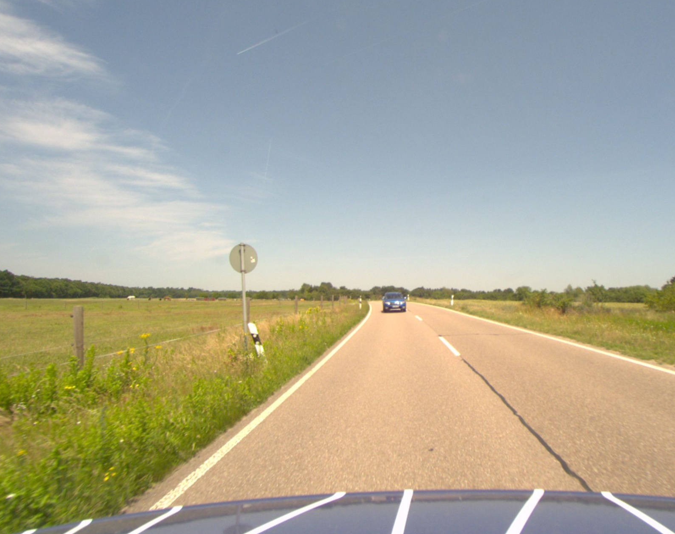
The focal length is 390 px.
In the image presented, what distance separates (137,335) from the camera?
17.6 m

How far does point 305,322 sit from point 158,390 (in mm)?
9813

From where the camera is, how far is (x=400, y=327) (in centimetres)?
1783

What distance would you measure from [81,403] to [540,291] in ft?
92.9

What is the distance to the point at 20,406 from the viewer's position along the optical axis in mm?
5338

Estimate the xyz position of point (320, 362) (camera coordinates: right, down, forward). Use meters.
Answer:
(-0.36, 2.41, 9.82)

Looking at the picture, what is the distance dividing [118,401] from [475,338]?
10198mm

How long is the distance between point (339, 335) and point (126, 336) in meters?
9.16

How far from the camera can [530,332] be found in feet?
42.8

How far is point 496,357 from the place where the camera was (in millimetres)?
8654

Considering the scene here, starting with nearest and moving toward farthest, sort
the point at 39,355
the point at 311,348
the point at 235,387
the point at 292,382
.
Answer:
the point at 235,387 < the point at 292,382 < the point at 311,348 < the point at 39,355

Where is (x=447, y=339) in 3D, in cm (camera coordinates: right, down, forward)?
(384, 250, 1278)

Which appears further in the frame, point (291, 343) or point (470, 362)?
point (291, 343)

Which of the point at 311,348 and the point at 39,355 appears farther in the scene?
the point at 39,355

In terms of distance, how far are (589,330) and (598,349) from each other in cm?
295

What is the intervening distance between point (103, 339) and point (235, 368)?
11.1 m

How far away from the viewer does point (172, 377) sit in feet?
25.5

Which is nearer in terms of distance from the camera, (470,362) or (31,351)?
(470,362)

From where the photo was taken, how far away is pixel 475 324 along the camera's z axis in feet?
56.4

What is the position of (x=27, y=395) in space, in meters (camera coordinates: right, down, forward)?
(-3.60, 1.55, 5.26)

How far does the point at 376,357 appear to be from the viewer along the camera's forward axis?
9.94 meters

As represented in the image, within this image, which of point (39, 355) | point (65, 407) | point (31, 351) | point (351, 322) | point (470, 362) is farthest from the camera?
point (351, 322)

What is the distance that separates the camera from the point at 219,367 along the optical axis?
7420mm
